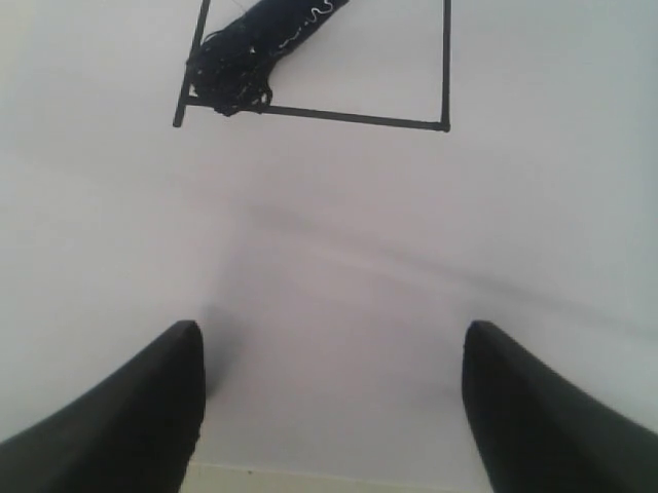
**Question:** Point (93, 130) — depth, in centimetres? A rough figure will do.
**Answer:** 16 cm.

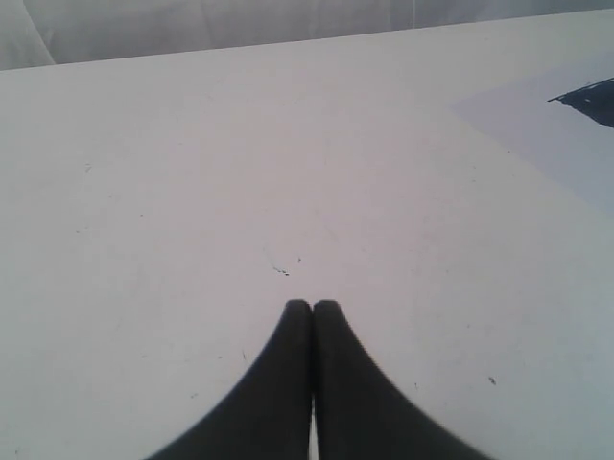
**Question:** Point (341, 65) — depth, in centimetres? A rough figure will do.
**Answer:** 62 cm.

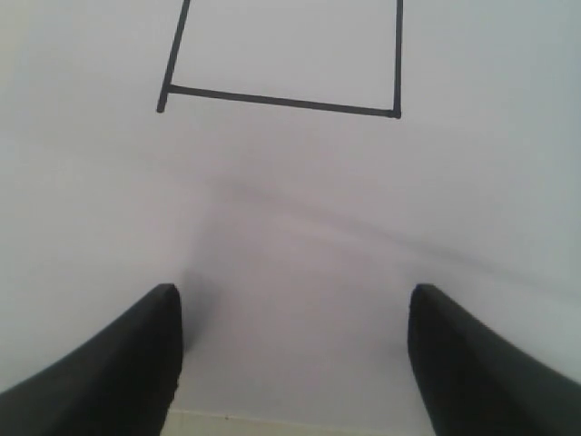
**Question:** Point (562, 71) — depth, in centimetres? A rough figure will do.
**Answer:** 16 cm.

